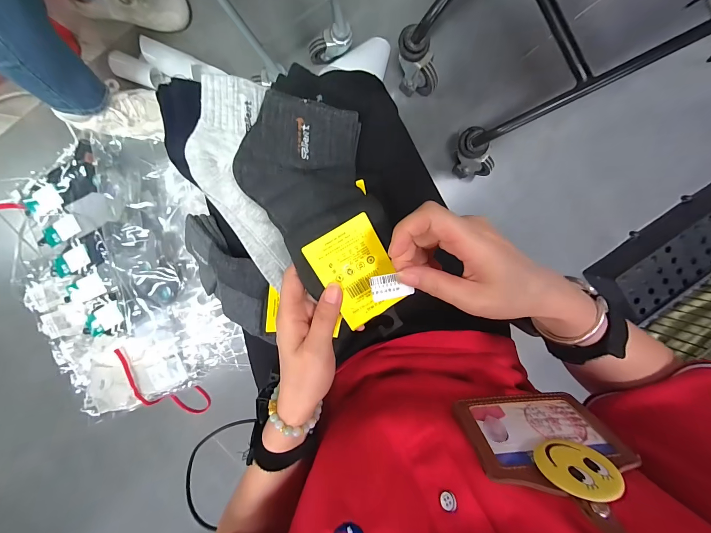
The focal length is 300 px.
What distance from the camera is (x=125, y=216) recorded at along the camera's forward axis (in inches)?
25.83

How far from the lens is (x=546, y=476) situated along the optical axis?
0.583 feet

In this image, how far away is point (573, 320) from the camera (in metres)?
0.23

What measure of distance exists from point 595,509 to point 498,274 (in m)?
0.14

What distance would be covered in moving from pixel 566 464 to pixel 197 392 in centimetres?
85.4

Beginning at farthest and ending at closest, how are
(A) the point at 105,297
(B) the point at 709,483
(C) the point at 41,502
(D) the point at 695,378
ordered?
(C) the point at 41,502 → (A) the point at 105,297 → (D) the point at 695,378 → (B) the point at 709,483

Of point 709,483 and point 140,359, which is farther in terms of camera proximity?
point 140,359

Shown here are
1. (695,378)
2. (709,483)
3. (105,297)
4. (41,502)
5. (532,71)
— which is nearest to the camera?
(709,483)

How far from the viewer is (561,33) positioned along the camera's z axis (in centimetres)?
49.9

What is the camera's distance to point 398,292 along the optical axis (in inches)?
8.84

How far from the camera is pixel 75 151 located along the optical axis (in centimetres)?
68.0

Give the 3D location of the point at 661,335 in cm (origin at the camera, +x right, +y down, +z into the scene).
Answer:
(71.7, 16.1, 70.9)

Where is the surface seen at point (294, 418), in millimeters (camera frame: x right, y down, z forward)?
(-50, 124, 246)

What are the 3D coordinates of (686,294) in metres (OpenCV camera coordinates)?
(0.813, 0.068, 0.744)

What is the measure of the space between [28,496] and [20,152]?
55.60 inches

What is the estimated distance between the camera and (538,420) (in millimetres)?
221

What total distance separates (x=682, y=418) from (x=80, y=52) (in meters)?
1.15

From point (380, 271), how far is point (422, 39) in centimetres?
57.6

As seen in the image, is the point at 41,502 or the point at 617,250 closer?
the point at 617,250

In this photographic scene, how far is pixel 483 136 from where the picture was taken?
0.63 meters

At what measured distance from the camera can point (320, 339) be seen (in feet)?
0.75

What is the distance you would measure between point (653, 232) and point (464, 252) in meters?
0.94

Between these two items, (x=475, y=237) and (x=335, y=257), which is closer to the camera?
(x=475, y=237)
